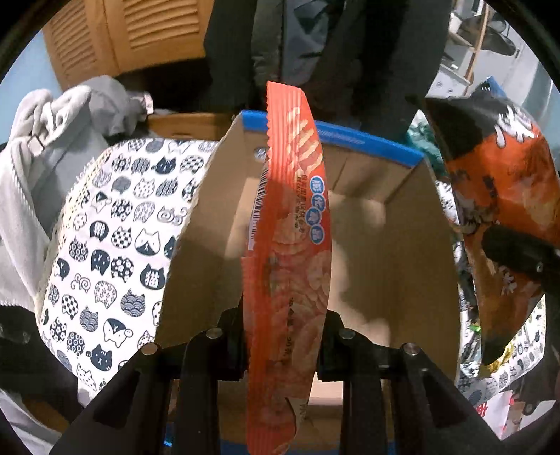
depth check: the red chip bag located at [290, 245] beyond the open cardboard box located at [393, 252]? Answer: no
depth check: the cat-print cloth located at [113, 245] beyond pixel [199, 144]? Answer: no
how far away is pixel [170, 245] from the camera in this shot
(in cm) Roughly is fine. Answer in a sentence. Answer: The depth of pixel [170, 245] is 26cm.
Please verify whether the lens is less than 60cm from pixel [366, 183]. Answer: yes
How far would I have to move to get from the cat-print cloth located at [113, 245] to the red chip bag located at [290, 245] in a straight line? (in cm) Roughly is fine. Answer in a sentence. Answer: As the crow flies, the cat-print cloth located at [113, 245] to the red chip bag located at [290, 245] is 30cm.
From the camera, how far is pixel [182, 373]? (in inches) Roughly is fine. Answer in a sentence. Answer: Pixel [182, 373] sits 2in from the camera.
